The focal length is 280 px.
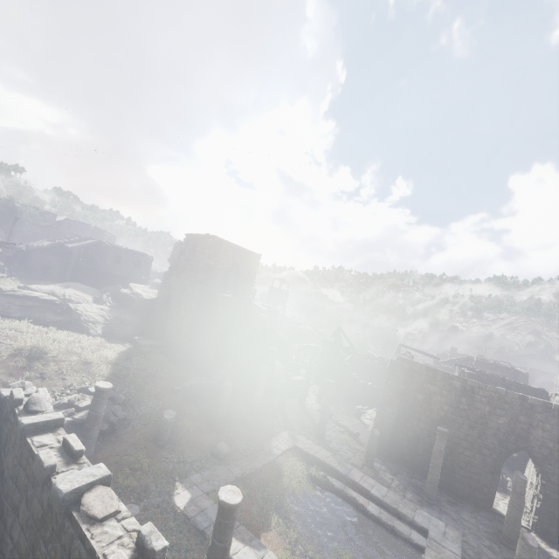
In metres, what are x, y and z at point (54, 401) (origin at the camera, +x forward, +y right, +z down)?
(12.81, -10.31, 5.59)

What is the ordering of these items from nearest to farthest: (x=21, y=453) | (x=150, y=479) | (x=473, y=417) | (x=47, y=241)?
(x=21, y=453), (x=150, y=479), (x=473, y=417), (x=47, y=241)

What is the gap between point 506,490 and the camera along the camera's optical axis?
61.0 ft

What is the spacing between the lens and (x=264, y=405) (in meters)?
21.1

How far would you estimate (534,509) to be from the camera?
15109 millimetres

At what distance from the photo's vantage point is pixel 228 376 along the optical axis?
19859 millimetres

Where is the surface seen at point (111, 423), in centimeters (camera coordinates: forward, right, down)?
(1284, -773, 660)

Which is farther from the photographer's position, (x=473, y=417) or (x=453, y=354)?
(x=453, y=354)

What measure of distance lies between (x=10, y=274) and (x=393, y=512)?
34720mm

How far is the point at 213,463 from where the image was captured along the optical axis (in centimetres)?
1334

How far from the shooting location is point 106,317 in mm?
23391

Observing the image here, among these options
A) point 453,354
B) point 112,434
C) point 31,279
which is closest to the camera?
point 112,434

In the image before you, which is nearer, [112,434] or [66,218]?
[112,434]

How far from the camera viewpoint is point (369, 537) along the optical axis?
12078 mm

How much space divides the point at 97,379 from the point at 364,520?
15.2 m

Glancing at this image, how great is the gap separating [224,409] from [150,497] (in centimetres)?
570

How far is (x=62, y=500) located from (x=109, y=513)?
2.64 ft

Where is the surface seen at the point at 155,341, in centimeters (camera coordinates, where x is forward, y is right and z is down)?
(2325, -1028, 519)

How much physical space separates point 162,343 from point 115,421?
10608 mm

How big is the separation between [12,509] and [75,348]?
13112 millimetres

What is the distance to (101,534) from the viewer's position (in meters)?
4.34

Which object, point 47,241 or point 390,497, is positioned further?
point 47,241

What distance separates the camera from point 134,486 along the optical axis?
35.0 feet
